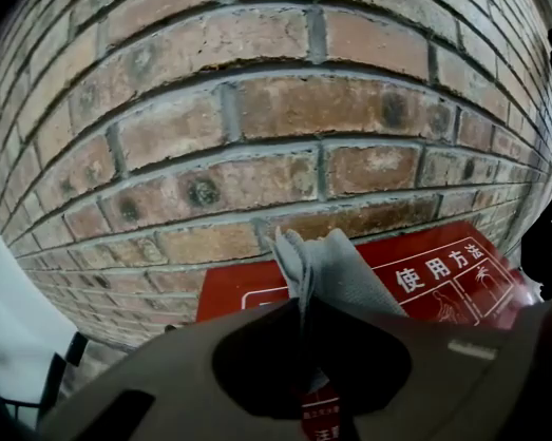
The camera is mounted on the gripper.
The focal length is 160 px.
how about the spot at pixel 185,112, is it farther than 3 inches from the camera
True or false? True.
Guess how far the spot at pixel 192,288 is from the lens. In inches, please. ~8.4 inches.
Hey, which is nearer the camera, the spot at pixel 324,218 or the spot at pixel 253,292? The spot at pixel 253,292.
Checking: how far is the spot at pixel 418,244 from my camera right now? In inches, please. ~5.1 inches.
